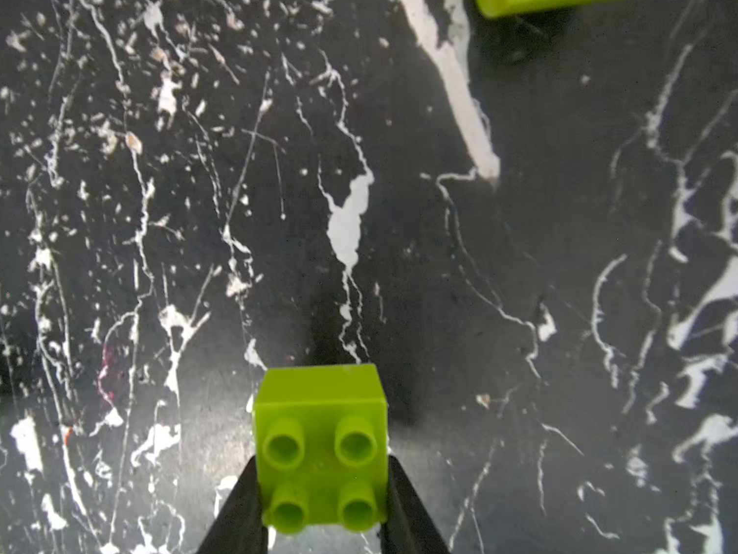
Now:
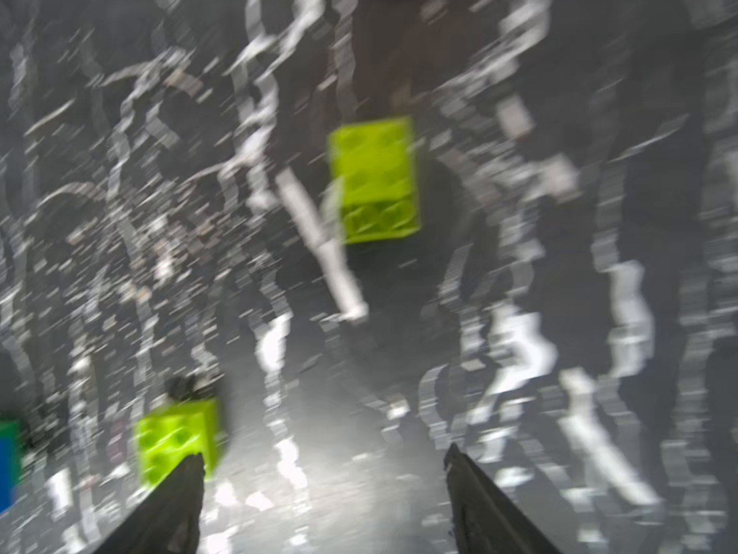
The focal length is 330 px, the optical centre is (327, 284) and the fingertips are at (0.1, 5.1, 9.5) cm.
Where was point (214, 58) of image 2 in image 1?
out of view
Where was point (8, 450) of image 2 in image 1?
out of view
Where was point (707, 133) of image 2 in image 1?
out of view
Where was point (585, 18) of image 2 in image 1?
out of view
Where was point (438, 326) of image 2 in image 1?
[620, 192]
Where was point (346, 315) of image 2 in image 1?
[467, 175]
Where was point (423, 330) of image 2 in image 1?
[598, 197]
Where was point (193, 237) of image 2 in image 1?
[207, 44]
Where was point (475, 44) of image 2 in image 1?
out of view
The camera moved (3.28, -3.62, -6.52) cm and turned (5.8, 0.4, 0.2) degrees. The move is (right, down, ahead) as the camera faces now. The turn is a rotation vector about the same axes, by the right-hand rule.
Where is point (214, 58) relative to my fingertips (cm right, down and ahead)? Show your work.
Same point in image 1: out of view, so can't triangulate
Estimated depth ≈ 17.1 cm
Right of the camera ≈ -5.8 cm
Down from the camera ≈ -10.9 cm
Offset = (right, down, depth) - fingertips = (-5.8, -10.9, 17.1) - (0.1, 5.1, 9.5) = (-5.9, -16.0, 7.6) cm
Between the fingers? no
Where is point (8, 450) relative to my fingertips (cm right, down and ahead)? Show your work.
Same point in image 1: out of view, so can't triangulate
Estimated depth ≈ 16.4 cm
Right of the camera ≈ -15.9 cm
Down from the camera ≈ 7.7 cm
Offset = (right, down, depth) - fingertips = (-15.9, 7.7, 16.4) - (0.1, 5.1, 9.5) = (-16.0, 2.6, 6.9) cm
Between the fingers? no
